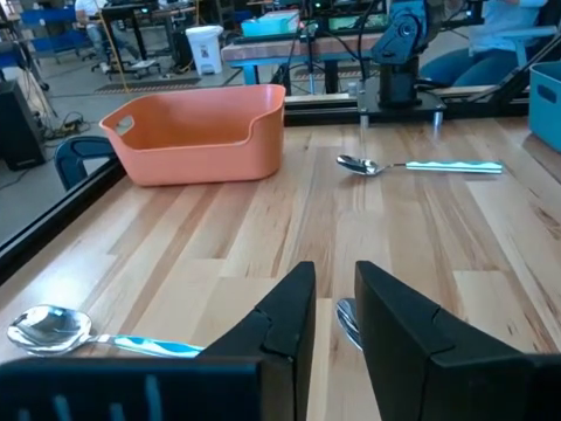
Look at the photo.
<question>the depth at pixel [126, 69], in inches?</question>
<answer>200.2</answer>
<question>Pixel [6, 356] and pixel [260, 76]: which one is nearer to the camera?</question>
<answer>pixel [6, 356]</answer>
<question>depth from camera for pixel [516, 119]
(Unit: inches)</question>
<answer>20.3</answer>
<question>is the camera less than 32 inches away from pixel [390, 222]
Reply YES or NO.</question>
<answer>YES</answer>
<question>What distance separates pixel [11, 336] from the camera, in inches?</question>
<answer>10.0</answer>
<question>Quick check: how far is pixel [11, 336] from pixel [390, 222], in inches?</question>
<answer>11.6</answer>
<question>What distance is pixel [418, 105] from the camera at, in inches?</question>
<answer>21.6</answer>
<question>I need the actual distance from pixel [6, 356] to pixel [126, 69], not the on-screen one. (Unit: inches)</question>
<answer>217.2</answer>
